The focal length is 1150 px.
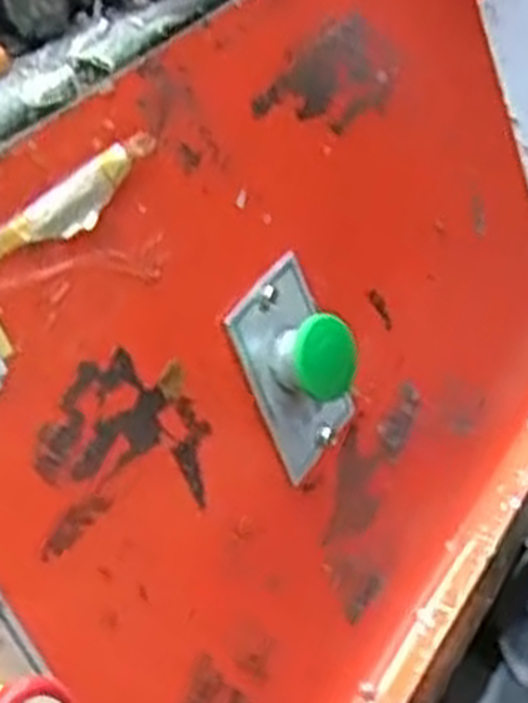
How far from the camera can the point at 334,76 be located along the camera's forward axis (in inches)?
21.35

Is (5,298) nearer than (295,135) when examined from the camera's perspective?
Yes

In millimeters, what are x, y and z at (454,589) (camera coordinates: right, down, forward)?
(102, 128, 611)

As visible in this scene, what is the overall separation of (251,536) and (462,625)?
0.162m

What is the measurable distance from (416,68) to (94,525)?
0.310 meters

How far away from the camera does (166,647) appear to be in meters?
0.464

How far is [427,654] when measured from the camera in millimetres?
584

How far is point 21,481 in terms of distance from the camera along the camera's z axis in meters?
0.408

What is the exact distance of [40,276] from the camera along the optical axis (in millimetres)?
412

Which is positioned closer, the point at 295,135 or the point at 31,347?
the point at 31,347

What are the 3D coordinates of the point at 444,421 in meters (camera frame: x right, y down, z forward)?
(0.098, 0.038, 0.620)

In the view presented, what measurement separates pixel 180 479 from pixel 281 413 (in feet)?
0.228

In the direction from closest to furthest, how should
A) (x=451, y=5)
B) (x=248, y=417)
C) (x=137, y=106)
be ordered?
(x=137, y=106) < (x=248, y=417) < (x=451, y=5)

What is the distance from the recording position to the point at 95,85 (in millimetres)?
433

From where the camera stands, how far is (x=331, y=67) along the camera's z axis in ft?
1.773

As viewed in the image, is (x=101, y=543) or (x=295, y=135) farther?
(x=295, y=135)

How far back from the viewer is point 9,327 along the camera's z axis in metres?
0.401

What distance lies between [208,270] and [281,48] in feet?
0.368

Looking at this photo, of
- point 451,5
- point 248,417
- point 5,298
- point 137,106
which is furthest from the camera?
point 451,5

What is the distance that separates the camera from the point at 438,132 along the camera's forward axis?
2.053ft

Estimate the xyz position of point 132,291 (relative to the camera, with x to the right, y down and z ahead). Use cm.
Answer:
(-5.0, -2.3, 44.7)

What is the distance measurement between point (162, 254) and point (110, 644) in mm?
152

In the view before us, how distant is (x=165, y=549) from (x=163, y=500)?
20mm
